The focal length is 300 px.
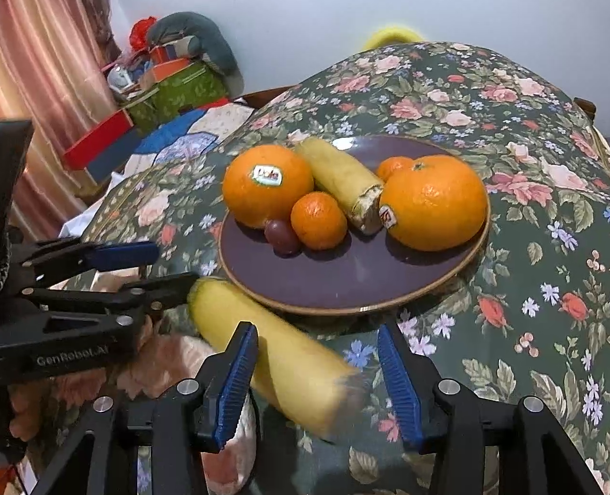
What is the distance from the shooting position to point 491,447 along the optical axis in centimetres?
8.7

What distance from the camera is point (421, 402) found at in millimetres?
68

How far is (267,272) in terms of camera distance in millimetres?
192

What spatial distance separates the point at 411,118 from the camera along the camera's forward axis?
0.344 m

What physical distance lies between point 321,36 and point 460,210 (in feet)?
4.743

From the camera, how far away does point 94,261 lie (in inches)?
6.49

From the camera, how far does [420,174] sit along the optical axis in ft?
0.479

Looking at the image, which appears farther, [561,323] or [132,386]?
[132,386]

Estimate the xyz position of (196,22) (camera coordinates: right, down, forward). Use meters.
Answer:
(-0.581, -1.195, 1.156)

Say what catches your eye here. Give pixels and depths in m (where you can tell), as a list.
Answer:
- table [563,276]: 0.133 m
- small dark fruit [281,237]: 0.192 m
- dark purple plate [372,276]: 0.168 m
- pink curtain [13,61]

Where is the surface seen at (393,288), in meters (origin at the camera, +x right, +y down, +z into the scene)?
(0.046, 0.021, 0.148)

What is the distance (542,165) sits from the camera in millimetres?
218

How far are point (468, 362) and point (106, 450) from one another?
14.6 cm

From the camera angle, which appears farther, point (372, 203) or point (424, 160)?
point (372, 203)

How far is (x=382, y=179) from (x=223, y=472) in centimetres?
19.6

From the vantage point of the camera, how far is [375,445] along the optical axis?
0.347ft

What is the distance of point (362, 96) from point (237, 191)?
317 millimetres

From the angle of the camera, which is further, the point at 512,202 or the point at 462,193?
the point at 512,202
